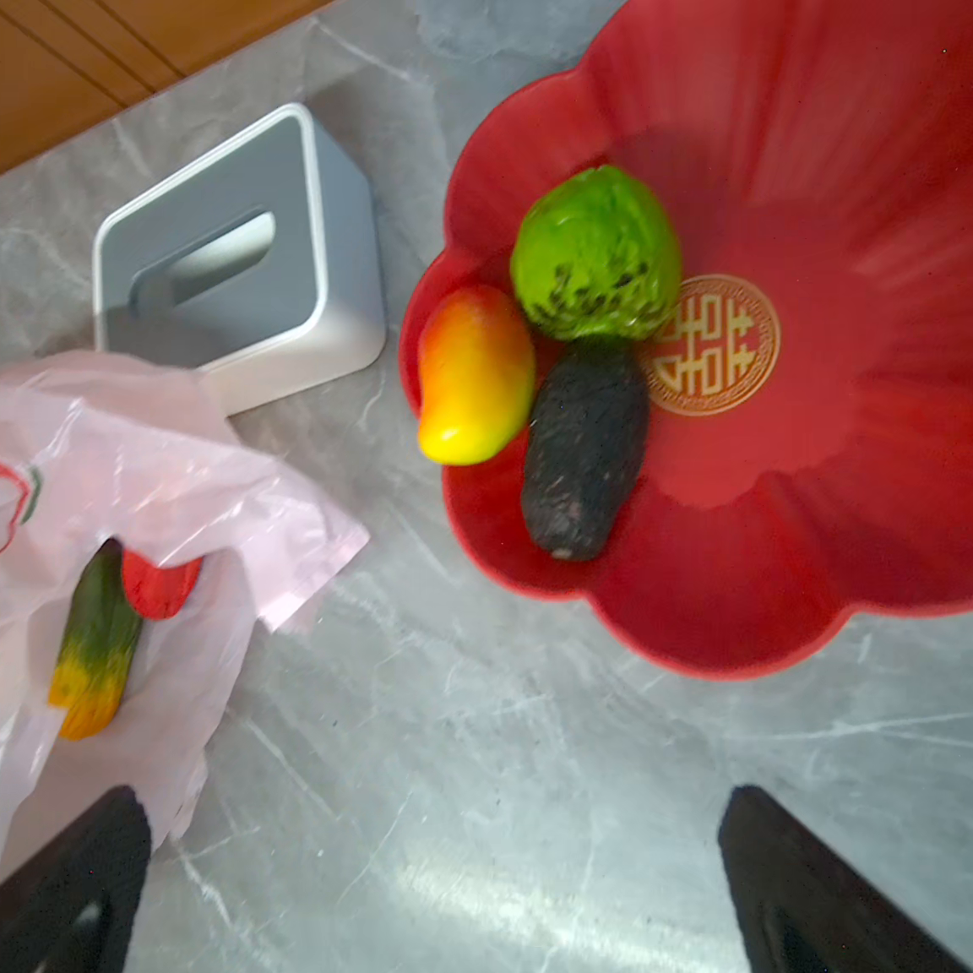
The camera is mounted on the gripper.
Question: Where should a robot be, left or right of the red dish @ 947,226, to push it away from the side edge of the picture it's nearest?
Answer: right

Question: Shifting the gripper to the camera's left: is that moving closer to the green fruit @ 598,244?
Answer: no

